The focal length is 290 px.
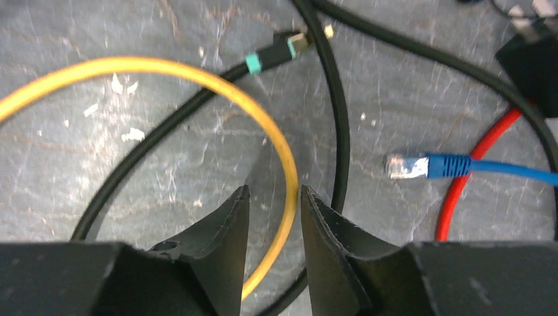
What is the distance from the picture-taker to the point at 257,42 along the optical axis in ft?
0.453

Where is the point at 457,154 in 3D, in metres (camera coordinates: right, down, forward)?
(0.099, -0.003, 0.155)

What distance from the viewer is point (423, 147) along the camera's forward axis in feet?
0.542

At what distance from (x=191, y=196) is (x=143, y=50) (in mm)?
75

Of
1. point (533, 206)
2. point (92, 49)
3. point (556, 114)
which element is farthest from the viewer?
point (533, 206)

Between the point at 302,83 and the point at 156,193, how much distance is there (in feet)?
0.309

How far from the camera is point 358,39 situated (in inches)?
5.72

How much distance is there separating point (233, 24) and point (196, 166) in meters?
0.072

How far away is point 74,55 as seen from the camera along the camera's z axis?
0.127m

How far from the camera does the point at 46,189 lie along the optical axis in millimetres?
139

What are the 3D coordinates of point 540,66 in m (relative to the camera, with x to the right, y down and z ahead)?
(0.132, -0.046, 0.141)

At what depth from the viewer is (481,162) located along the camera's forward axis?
6.00 inches

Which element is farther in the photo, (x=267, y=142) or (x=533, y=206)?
(x=533, y=206)

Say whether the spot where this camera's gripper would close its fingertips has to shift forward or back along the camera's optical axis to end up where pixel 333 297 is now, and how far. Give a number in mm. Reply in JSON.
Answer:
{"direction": "back", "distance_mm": 86}

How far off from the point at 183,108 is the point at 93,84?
0.139 feet

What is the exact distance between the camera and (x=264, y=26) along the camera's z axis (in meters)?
0.137

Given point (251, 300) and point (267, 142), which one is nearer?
point (267, 142)

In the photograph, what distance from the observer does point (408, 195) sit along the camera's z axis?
0.171 m

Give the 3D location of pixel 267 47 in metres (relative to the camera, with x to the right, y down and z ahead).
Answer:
(-0.005, -0.053, 0.136)

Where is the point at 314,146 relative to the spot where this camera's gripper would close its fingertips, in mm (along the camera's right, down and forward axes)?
(21, -24, 5)

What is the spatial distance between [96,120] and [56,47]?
3.5 centimetres

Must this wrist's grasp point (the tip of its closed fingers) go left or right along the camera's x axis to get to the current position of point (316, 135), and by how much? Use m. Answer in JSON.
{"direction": "right", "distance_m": 0.022}

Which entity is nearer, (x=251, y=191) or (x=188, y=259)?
(x=188, y=259)

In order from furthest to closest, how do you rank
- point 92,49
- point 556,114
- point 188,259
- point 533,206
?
point 533,206, point 556,114, point 92,49, point 188,259

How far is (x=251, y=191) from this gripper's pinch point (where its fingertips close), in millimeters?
14

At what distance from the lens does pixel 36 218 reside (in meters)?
0.141

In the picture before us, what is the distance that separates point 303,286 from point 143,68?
0.482 ft
